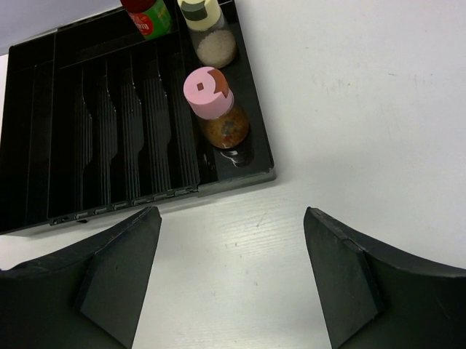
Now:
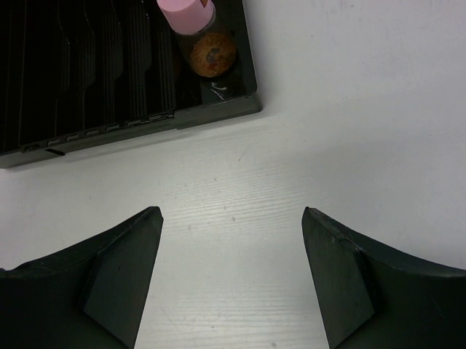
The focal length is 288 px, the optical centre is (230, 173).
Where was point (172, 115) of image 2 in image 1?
[197, 190]
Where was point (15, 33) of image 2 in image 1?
[38, 106]
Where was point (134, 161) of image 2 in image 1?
hidden
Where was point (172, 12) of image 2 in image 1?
[199, 105]
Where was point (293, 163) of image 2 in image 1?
hidden
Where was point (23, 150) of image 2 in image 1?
[52, 223]
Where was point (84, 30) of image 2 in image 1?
[104, 103]
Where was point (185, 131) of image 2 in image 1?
[204, 198]
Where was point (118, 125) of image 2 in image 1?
[145, 199]
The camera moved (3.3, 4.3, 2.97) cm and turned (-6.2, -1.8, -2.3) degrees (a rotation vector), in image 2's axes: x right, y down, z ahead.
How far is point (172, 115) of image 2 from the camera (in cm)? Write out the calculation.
Match in image 1: (197, 190)
Lens distortion: small
Without the rotation = (197, 190) rotated by (6.2, 1.8, 2.3) degrees = (206, 158)
Disparity in y = 158 − 115 = 43 px
Pixels from centre = 158 − 173 = -15 px
Depth = (focal length × move down − pixels from centre × move ahead) ÷ disparity = (288 × 4.3 − (-15) × 2.97) ÷ 43 = (1238.4 − (-44.55)) ÷ 43 = 1282.95 ÷ 43 = 29.8 cm
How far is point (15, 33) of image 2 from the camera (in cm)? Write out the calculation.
Match in image 1: (38, 106)
Lens distortion: small
Without the rotation = (38, 106) rotated by (6.2, 1.8, 2.3) degrees = (48, 66)
Disparity in x = 48 − 15 = 33 px
Pixels from centre = 48 − 230 = -182 px
Depth = (focal length × move right − pixels from centre × move ahead) ÷ disparity = (288 × 3.3 − (-182) × 2.97) ÷ 33 = (950.4 − (-540.54)) ÷ 33 = 1490.94 ÷ 33 = 45.2 cm
